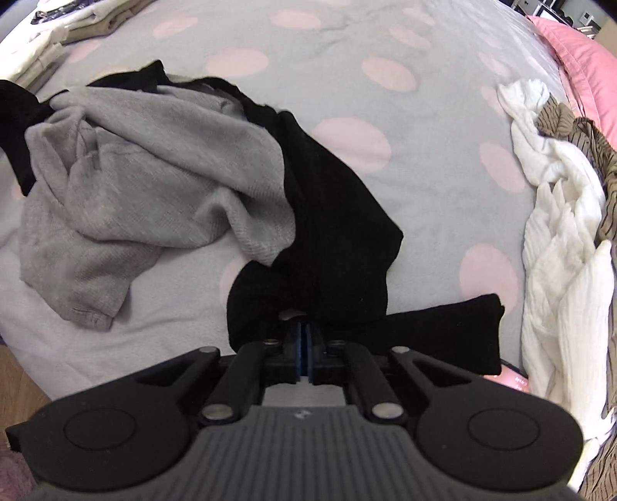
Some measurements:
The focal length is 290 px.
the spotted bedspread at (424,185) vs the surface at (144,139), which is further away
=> spotted bedspread at (424,185)
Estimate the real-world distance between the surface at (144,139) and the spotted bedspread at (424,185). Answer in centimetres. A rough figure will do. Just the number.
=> 24
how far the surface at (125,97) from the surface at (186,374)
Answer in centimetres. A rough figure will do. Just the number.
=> 24
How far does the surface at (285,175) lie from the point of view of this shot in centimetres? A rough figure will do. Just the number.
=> 19
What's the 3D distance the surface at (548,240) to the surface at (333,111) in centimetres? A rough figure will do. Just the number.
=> 26
